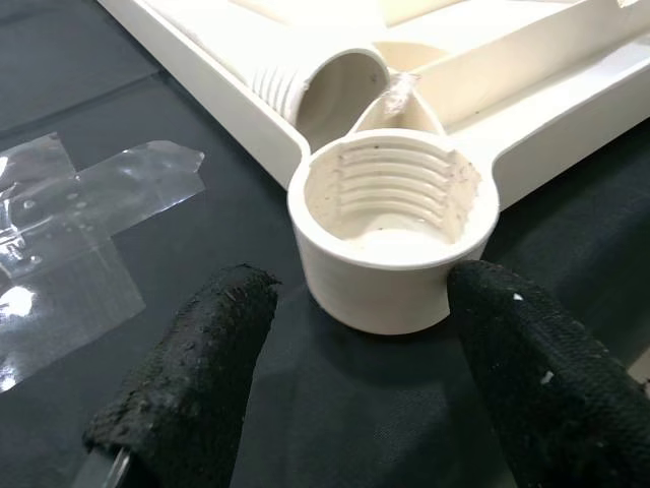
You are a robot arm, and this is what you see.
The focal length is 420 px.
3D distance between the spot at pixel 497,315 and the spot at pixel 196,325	5 centimetres
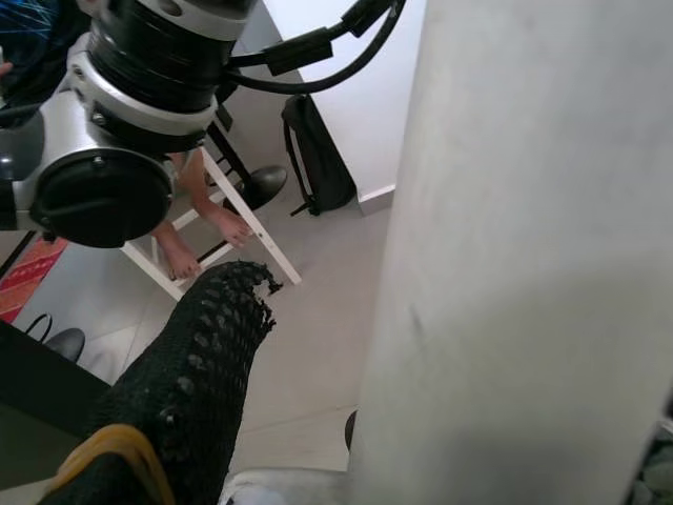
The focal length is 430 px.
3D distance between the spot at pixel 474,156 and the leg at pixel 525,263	2 centimetres
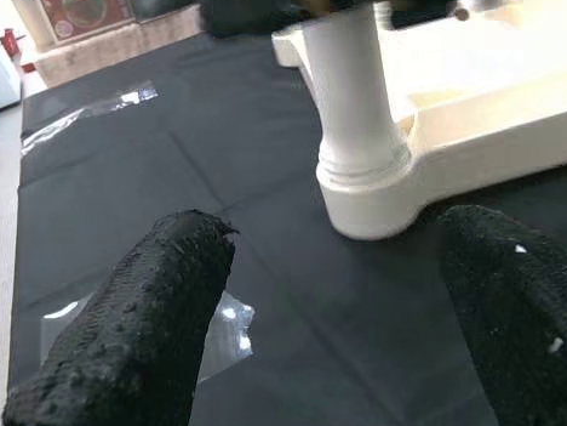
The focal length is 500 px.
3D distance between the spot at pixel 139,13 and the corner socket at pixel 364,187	95 centimetres
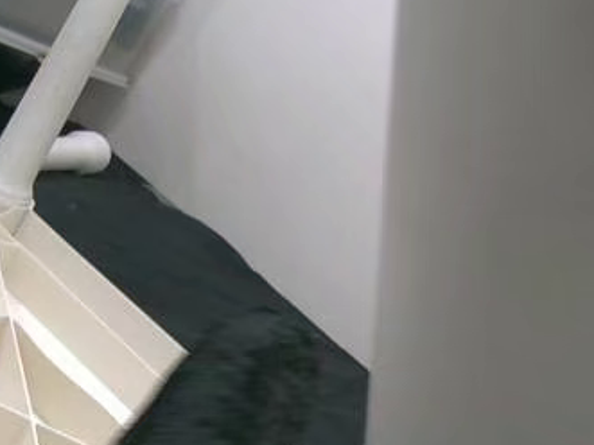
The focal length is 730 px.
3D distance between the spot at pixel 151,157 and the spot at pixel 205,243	16 centimetres
